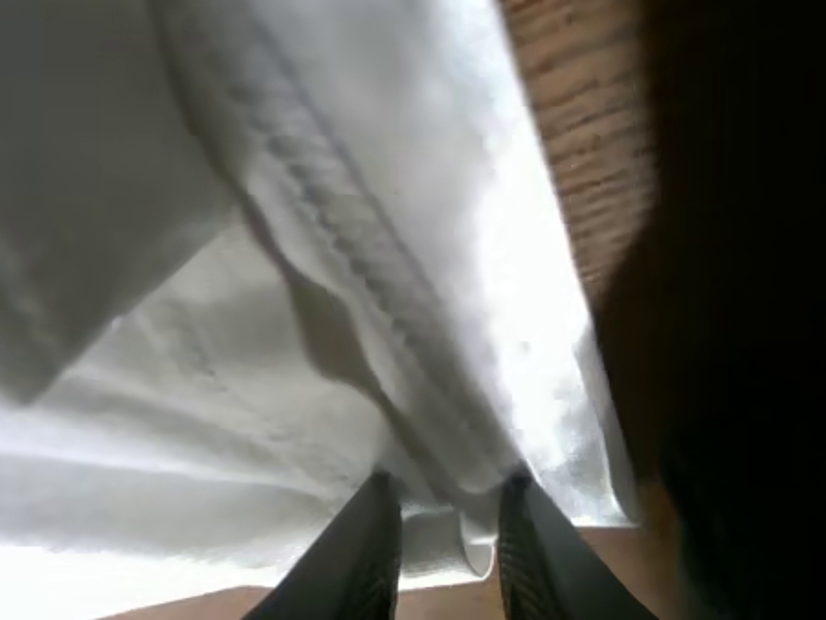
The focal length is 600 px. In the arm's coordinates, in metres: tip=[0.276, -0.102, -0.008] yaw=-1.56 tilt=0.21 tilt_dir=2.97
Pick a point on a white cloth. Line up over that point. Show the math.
White cloth: pixel (226, 299)
Where the gripper would land: (448, 468)
Gap right in the picture ≈ -0.032 m
Gap up in the picture ≈ 0.032 m
Picture right, in the arm's axes = (cos(yaw), sin(yaw)) = (cos(-1.56), sin(-1.56)) = (0.011, -1.000)
Picture up, in the arm's axes = (-sin(yaw), cos(yaw)) = (1.000, 0.011)
Move = gap right · picture right + gap up · picture up = -0.032 · (0.011, -1.000) + 0.032 · (1.000, 0.011) = (0.032, 0.032) m
New position = tip + move = (0.276, -0.102) + (0.032, 0.032) = (0.308, -0.070) m
Length of the move = √(0.032² + 0.032²) = 0.045 m
Lined up to begin with (within 0.02 m)? 0.045 ≥ 0.02, so no
